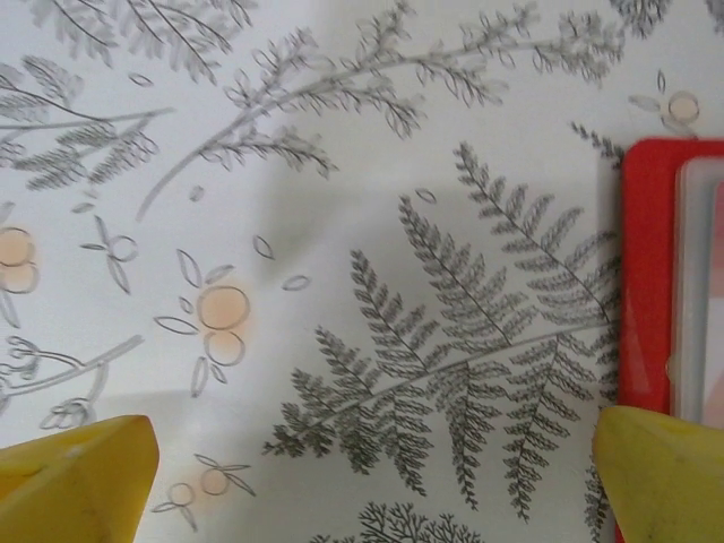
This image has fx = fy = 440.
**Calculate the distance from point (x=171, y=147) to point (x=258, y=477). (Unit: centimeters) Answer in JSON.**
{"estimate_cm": 8.7}

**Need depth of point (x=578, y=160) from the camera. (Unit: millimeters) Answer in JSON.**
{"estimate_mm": 110}

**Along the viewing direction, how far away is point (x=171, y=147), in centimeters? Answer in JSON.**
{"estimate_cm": 11.3}

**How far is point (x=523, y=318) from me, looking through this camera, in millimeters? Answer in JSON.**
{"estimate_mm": 109}

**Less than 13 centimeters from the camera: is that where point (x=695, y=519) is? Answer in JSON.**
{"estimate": true}

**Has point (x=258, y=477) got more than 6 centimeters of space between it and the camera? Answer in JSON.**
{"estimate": true}

